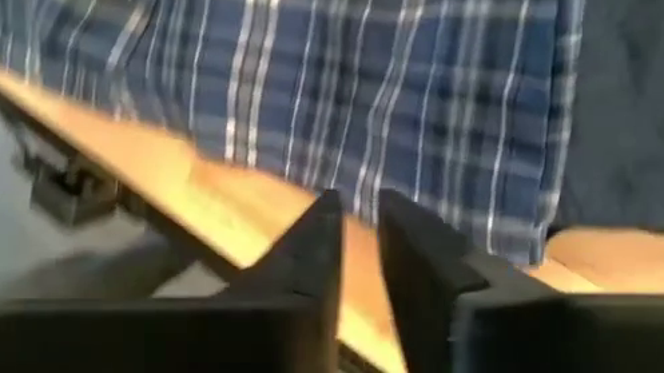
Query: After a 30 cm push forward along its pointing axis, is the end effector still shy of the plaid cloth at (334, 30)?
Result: no
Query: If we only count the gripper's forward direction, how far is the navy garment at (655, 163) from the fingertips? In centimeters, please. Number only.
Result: 7.7
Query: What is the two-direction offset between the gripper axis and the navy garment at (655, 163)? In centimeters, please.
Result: right by 13.6 and down by 2.3
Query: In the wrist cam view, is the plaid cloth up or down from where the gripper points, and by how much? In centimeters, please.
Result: up by 2.3
